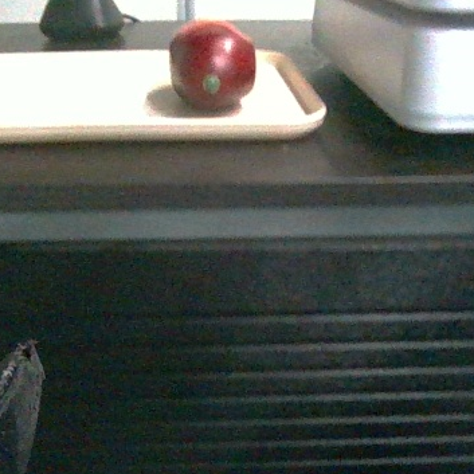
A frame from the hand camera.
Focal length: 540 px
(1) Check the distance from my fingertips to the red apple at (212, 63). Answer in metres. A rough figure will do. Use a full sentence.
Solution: From the fingertips, the distance to the red apple at (212, 63) comes to 0.29 metres.
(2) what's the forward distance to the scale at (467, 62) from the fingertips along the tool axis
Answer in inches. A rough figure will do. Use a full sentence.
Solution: To be level with the scale at (467, 62), the gripper must still advance 8 inches.
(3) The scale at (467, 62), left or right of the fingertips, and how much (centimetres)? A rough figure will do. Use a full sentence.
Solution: The side offset from the fingertips to the scale at (467, 62) works out to 13 centimetres to the right.
